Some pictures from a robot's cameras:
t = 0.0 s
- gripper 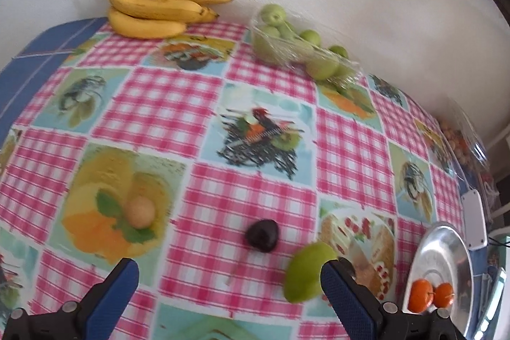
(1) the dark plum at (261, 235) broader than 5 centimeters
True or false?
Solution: false
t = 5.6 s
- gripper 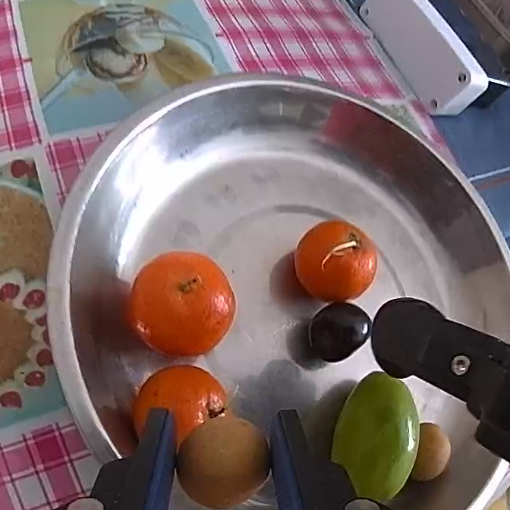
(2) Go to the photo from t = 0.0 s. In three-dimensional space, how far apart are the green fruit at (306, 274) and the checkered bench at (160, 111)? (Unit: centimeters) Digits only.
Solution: 20.9
